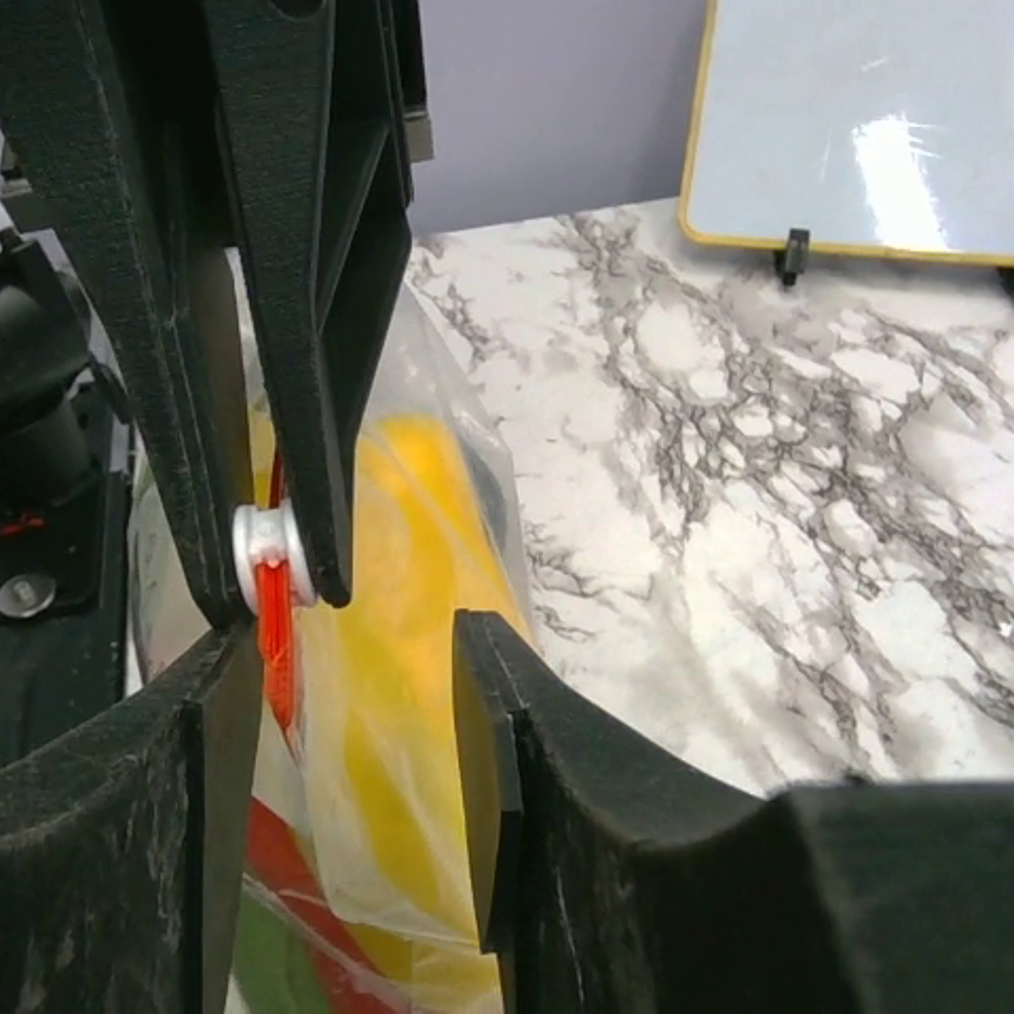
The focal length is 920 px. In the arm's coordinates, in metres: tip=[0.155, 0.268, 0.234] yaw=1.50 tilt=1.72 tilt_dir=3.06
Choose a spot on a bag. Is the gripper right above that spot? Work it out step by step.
Bag: pixel (353, 846)
Where the gripper would land: (359, 626)
Error right in the picture ≈ -0.005 m
Error up in the picture ≈ -0.009 m
Picture right, in the arm's axes = (cos(yaw), sin(yaw)) = (cos(1.50), sin(1.50)) = (0.071, 0.997)
Picture up, in the arm's axes = (-sin(yaw), cos(yaw)) = (-0.997, 0.071)
Move = error right × picture right + error up × picture up = -0.005 × (0.071, 0.997) + (-0.009) × (-0.997, 0.071) = (0.009, -0.006) m
New position = tip + move = (0.155, 0.268) + (0.009, -0.006) = (0.164, 0.262) m
Length of the move = √(0.009² + (-0.006)²) = 0.011 m
Lined up (within 0.02 m)? 0.011 < 0.02, so yes
